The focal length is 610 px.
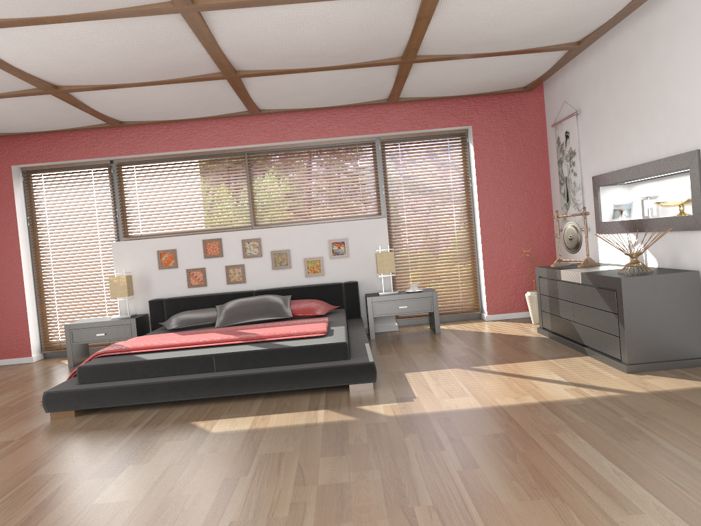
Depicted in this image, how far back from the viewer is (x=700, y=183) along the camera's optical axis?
151 inches

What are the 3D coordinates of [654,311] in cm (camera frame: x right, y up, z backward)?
(193, -31, -385)

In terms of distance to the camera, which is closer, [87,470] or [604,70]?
[87,470]

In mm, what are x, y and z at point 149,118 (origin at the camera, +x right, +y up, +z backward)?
(-1968, 1412, -5948)

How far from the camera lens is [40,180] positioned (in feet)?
21.9

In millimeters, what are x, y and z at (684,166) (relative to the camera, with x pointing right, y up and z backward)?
(2190, 636, -3984)

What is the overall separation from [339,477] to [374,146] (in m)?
4.64

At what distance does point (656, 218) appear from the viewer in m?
4.38

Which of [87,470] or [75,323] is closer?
[87,470]

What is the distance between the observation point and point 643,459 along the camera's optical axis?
247cm

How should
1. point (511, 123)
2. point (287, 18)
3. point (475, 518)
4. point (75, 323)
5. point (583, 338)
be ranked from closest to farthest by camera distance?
point (475, 518) < point (287, 18) < point (583, 338) < point (75, 323) < point (511, 123)

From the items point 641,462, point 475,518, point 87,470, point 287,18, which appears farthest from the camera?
point 287,18

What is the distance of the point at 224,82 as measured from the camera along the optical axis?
5.00m

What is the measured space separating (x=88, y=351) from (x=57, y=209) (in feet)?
5.26

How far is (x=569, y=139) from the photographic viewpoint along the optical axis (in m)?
5.86

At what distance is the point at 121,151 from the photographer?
6.43 m

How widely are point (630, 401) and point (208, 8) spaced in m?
3.17

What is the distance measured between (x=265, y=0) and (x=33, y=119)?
10.3 feet

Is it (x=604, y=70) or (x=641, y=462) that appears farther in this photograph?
(x=604, y=70)

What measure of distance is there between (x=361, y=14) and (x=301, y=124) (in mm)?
2831

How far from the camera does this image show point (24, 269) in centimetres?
649

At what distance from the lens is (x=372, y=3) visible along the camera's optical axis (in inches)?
140

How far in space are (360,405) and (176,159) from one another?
408 cm
